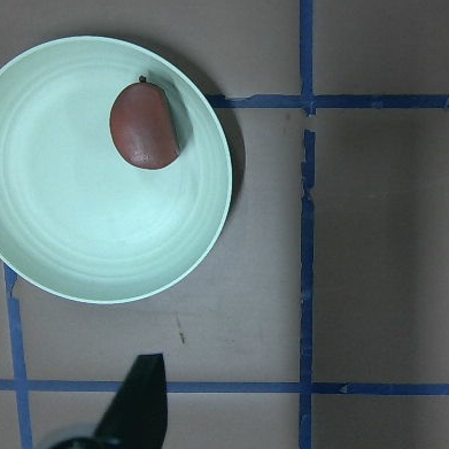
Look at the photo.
TCP to the plate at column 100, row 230 along tool axis:
261 mm
left or right from the jaws to the plate:
left
